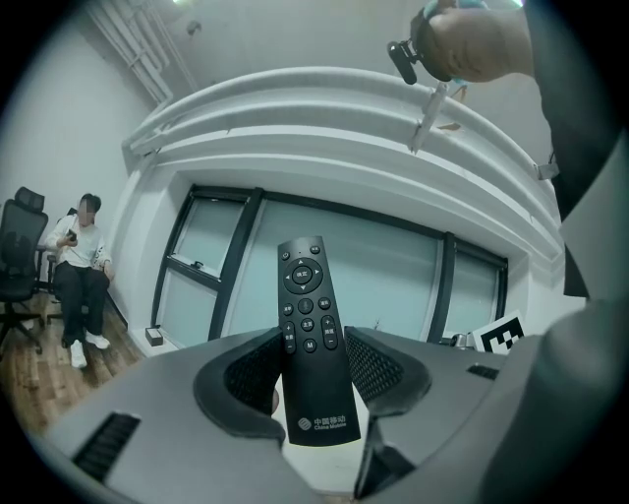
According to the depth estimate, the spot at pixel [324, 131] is seven hundred forty-two millimetres from the camera.
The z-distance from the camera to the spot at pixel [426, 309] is nine hundred twenty millimetres.
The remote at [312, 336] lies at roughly ninety-five millimetres from the camera.
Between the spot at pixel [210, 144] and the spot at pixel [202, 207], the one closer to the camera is the spot at pixel [210, 144].
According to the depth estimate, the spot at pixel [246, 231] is one thousand one hundred thirty-five millimetres from the camera.
